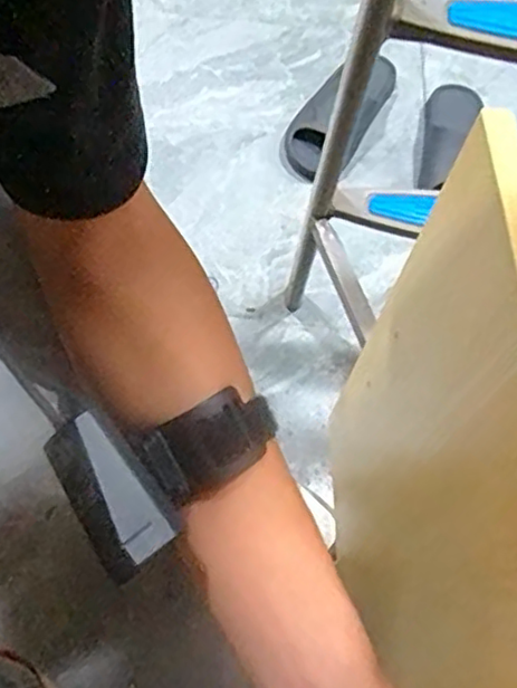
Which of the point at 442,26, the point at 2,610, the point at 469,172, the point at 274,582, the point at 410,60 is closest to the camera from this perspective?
the point at 274,582

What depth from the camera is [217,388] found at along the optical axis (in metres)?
0.335

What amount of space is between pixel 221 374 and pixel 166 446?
0.137ft

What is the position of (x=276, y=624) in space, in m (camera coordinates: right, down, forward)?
(0.007, 0.122, 0.324)

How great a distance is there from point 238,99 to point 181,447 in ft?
2.998

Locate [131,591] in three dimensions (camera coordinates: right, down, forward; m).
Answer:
(-0.143, 0.274, 0.817)

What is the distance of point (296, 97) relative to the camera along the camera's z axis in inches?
44.81

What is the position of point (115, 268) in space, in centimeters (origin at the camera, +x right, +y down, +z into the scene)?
(-6.7, -3.5, 32.6)

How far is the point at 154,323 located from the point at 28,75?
0.410 feet

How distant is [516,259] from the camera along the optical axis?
12.98 inches

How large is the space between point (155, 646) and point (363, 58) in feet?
2.089

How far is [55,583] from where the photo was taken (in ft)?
2.640

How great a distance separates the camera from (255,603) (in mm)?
326

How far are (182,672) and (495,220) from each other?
62.9cm

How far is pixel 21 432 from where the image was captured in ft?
2.816

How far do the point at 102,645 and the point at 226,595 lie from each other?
0.522 meters

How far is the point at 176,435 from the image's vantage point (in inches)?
12.71

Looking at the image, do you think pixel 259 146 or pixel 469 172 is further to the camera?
pixel 259 146

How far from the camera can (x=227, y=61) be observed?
45.61 inches

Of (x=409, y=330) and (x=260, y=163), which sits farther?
(x=260, y=163)

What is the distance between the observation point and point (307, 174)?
104.1cm

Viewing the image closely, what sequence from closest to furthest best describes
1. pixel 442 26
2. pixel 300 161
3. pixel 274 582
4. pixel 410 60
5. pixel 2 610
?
1. pixel 274 582
2. pixel 442 26
3. pixel 2 610
4. pixel 300 161
5. pixel 410 60

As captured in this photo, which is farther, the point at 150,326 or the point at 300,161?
the point at 300,161
